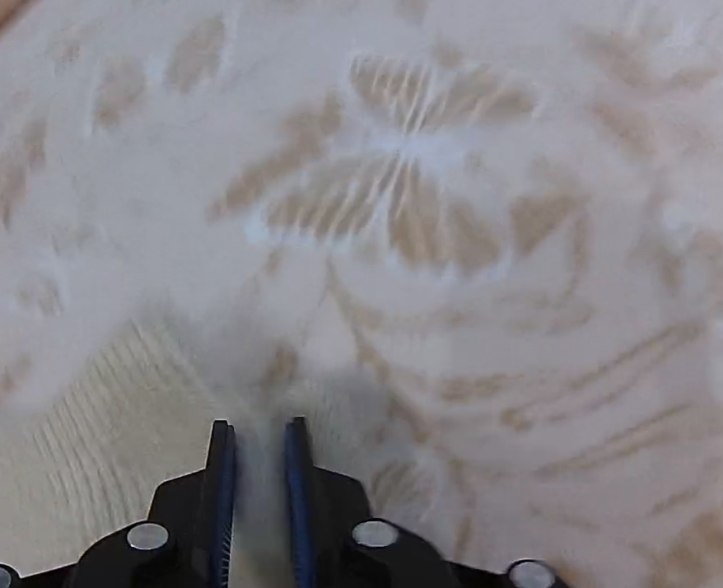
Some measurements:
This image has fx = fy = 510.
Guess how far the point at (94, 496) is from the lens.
16.2 cm
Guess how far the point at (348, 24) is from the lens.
27.4 cm
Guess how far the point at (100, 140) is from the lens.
28.5 cm
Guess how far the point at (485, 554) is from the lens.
12.8 cm
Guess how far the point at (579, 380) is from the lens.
14.7 cm
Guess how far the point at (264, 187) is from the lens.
22.0 cm
